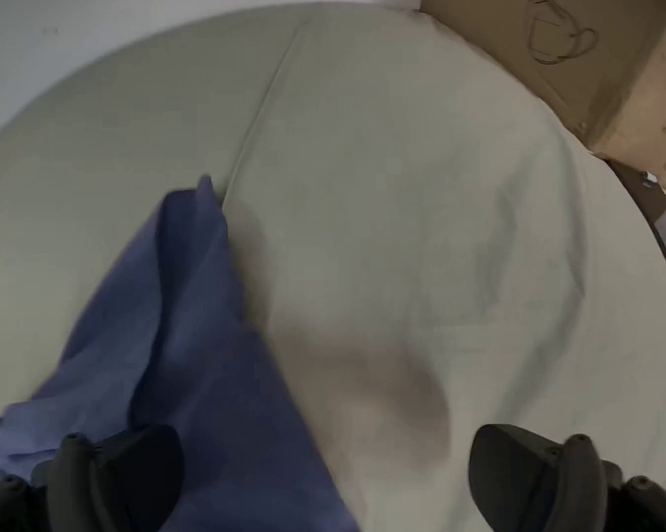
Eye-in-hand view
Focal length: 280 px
distance from camera to the spot at (283,288): 0.121 m
more remote of the spot at (529,176) and the spot at (84,296): the spot at (529,176)
the spot at (366,274) camera distance: 0.127 m
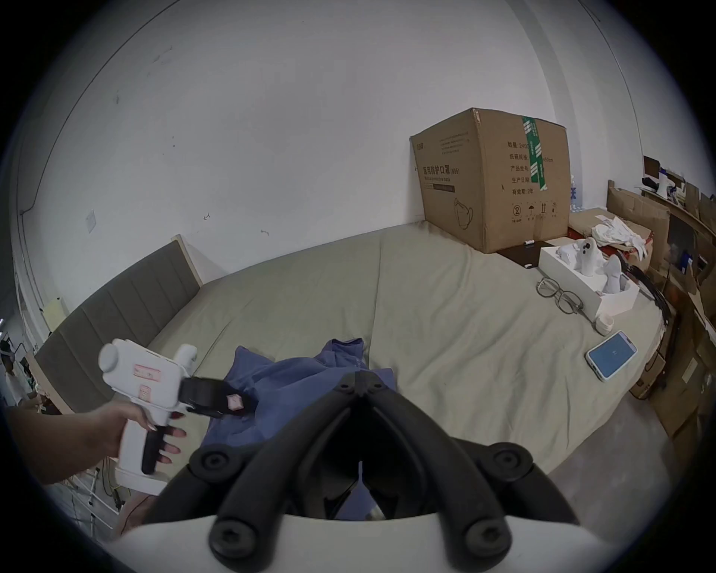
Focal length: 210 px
distance from camera to the spot at (411,272): 0.644 m
more remote of the spot at (519,305) and the spot at (275,300): the spot at (275,300)
the spot at (537,228) camera distance: 0.609 m
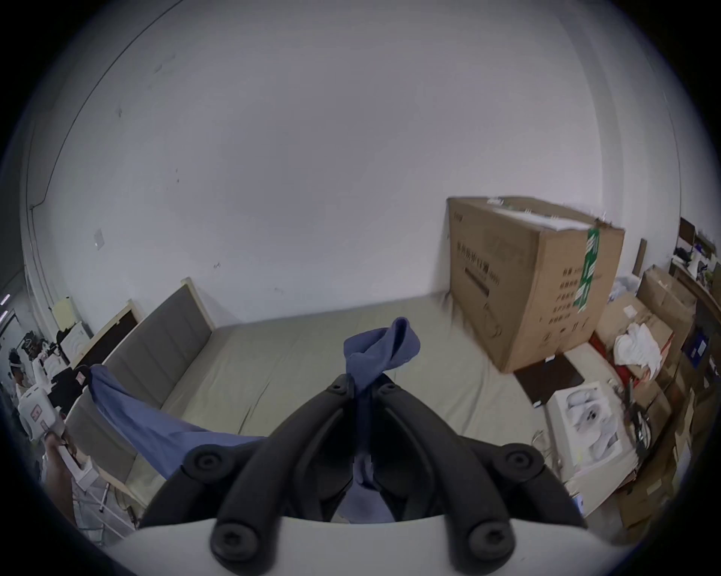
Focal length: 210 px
distance from camera to the spot at (485,166): 0.801 m
more remote of the spot at (315,375) and the spot at (327,200): the spot at (327,200)
the spot at (456,151) camera distance: 0.777 m
